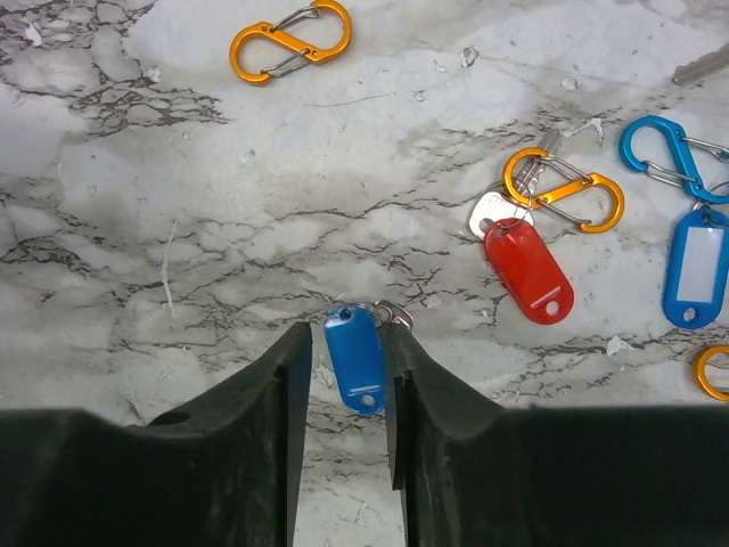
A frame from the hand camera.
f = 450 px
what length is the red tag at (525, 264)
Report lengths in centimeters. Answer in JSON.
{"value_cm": 4.8}
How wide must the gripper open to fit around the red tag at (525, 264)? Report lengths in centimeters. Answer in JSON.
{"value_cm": 2.1}
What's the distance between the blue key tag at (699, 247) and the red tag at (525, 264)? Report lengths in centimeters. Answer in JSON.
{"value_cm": 7.0}
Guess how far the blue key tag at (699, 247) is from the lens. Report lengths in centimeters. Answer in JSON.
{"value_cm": 17.7}
